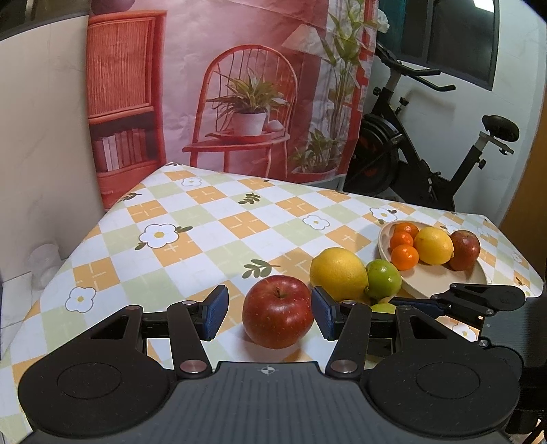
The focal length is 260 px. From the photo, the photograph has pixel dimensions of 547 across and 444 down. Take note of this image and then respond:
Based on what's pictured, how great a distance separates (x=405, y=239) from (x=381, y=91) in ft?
3.961

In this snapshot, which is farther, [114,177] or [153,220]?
[114,177]

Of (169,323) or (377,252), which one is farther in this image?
(377,252)

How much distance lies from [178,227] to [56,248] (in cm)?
86.0

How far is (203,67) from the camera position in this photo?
0.626 meters

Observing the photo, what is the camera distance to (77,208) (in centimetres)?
82.2

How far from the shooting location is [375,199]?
1.689 feet

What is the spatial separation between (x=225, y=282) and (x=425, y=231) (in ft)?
0.928

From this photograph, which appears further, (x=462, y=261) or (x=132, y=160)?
(x=132, y=160)

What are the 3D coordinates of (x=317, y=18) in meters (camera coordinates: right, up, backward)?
(0.190, 0.832, -0.730)

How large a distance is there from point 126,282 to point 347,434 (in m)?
0.280

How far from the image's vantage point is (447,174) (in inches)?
48.26

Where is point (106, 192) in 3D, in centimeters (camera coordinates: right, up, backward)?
(-48.0, 11.4, -64.0)

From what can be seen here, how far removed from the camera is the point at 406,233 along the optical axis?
0.336 m

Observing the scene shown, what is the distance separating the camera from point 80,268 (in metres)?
0.254

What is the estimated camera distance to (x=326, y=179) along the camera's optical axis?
130.9 centimetres

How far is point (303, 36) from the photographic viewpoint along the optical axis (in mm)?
753

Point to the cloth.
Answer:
(222,256)
